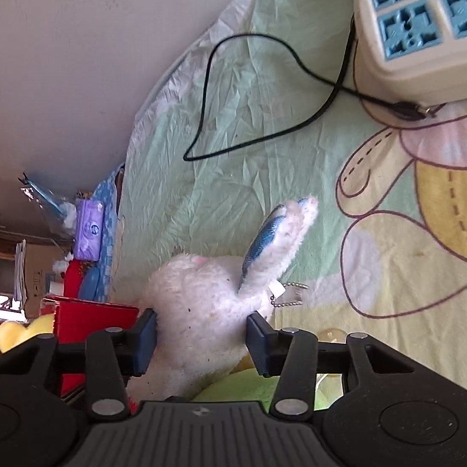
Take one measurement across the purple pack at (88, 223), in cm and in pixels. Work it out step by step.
True span ≈ 15.4 cm
Endpoints: (86, 261), (91, 198)
Span in the image = sqrt((91 - 86)^2 + (261 - 198)^2) = 63 px
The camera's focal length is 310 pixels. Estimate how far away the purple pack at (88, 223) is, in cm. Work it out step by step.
Distance from the camera = focal length * true span / span in the image = 310 * 15.4 / 63 = 75.8 cm
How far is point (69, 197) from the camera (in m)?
1.065
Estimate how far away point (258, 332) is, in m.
0.108
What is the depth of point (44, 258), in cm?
132.8
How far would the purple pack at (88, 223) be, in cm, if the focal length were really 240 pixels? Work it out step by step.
Distance from the camera = focal length * true span / span in the image = 240 * 15.4 / 63 = 58.7 cm
